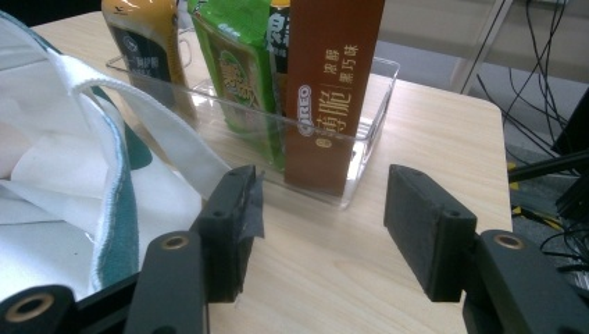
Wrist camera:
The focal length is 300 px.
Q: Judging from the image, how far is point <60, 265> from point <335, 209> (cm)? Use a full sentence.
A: Point <335, 209> lies at a distance from point <60, 265> of about 21 centimeters.
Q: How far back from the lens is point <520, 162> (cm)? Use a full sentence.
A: The depth of point <520, 162> is 137 centimeters.
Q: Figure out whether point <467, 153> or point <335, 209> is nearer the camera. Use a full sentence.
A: Of point <335, 209> and point <467, 153>, nearest the camera position is point <335, 209>.
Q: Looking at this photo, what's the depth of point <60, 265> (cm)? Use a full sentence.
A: The distance between the lens and point <60, 265> is 21 centimeters.
